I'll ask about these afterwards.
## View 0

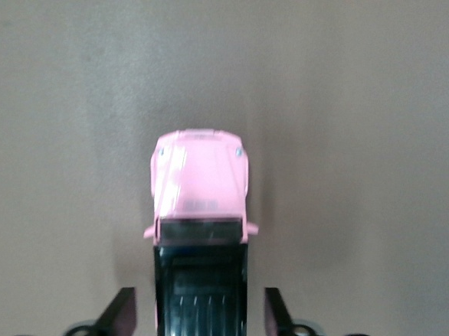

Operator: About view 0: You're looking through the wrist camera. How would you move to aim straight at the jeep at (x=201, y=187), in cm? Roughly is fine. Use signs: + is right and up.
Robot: (+0, +6)
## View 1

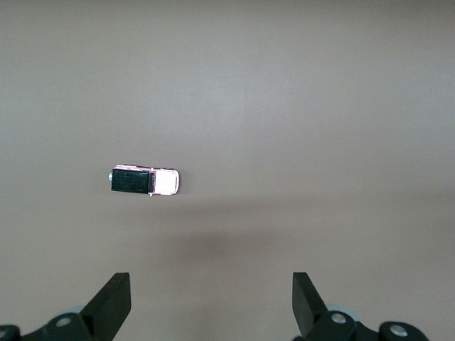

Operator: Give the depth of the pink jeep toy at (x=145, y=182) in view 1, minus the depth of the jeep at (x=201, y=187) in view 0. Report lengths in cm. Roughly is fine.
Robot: 38
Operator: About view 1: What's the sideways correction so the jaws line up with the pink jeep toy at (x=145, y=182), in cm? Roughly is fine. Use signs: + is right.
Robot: -15
